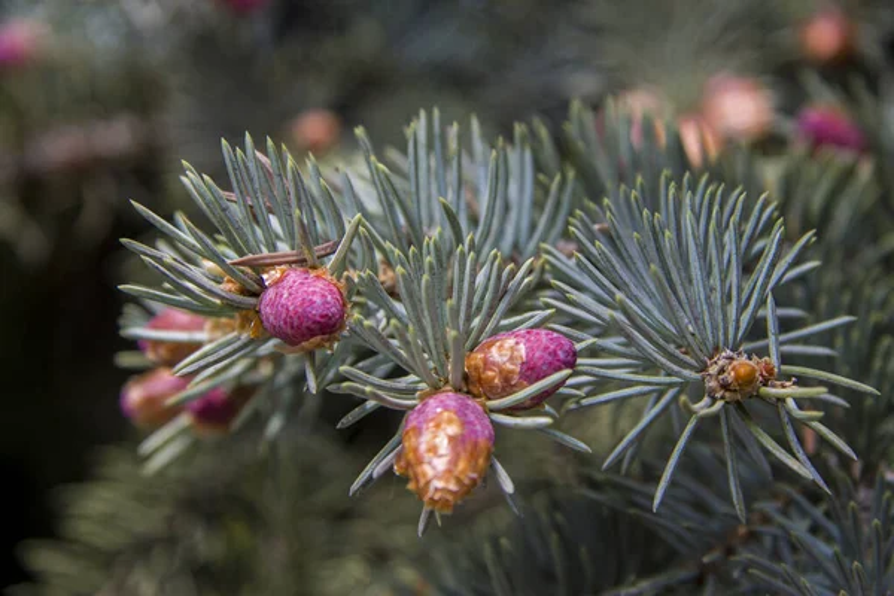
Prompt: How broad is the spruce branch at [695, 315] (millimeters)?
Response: 47 mm

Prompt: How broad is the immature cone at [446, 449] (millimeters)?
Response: 11 mm

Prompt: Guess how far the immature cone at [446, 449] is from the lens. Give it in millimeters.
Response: 153 mm

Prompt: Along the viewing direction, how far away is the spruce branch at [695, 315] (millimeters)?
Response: 168 mm

